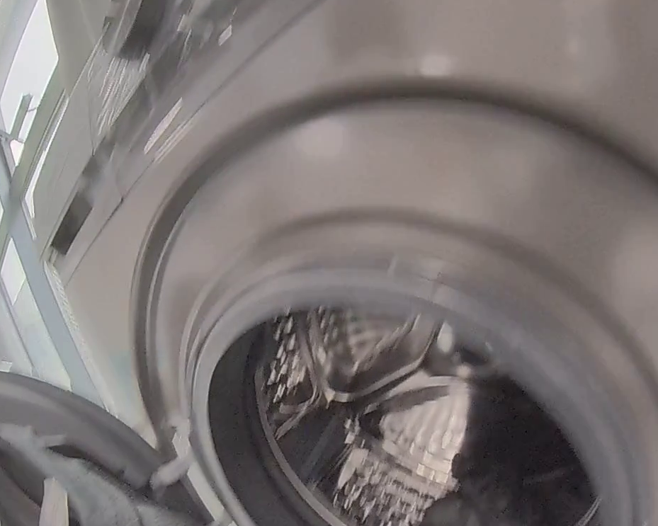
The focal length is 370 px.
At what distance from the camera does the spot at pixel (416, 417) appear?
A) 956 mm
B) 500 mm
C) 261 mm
B
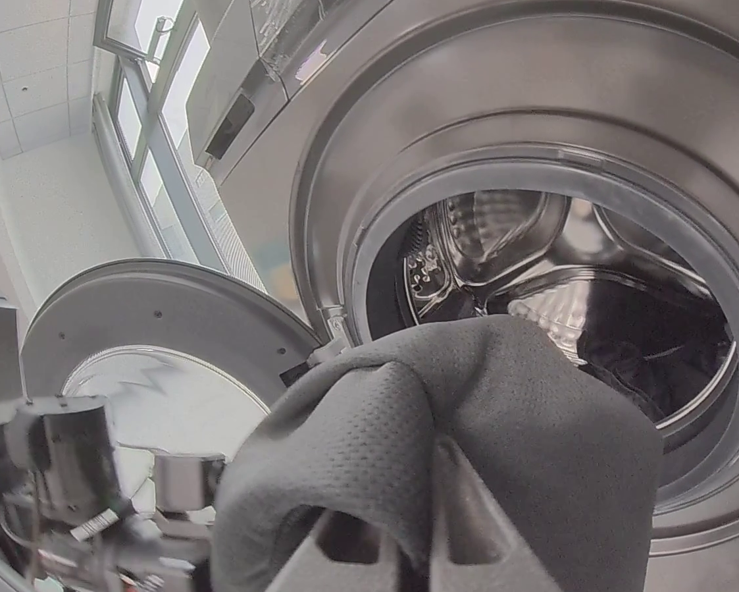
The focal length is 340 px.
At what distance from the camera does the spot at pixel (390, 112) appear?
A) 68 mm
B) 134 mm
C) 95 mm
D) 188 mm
D
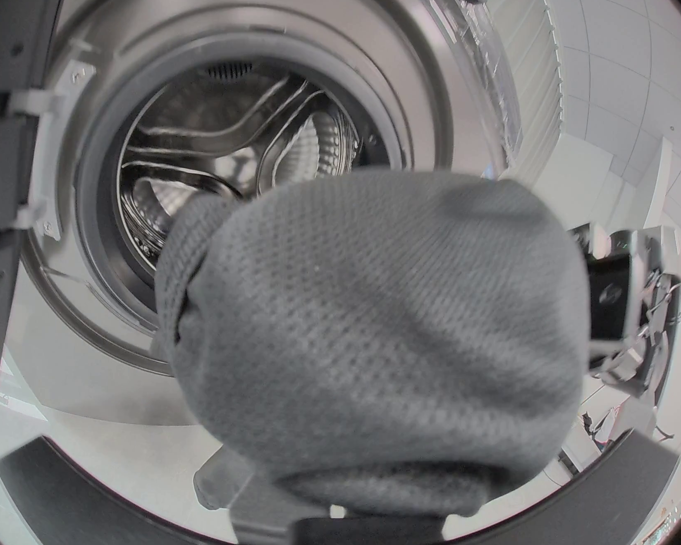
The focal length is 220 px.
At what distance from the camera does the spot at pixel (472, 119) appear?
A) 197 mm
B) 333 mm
A
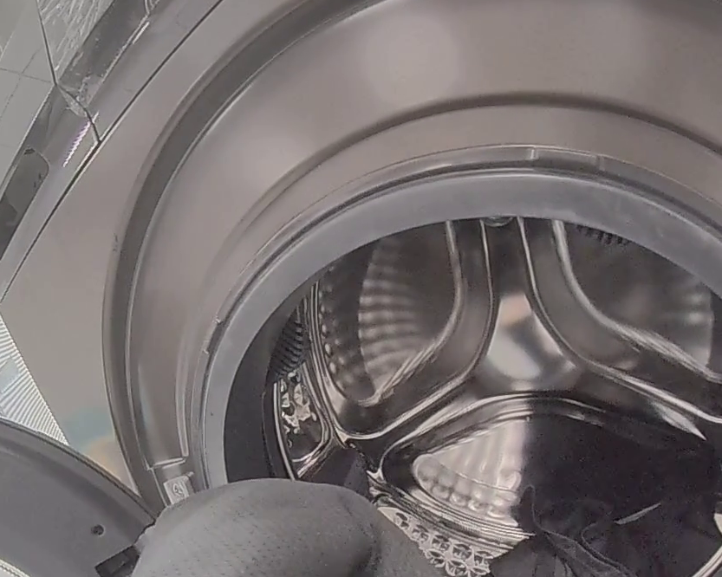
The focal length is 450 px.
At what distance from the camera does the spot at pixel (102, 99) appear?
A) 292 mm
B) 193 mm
B
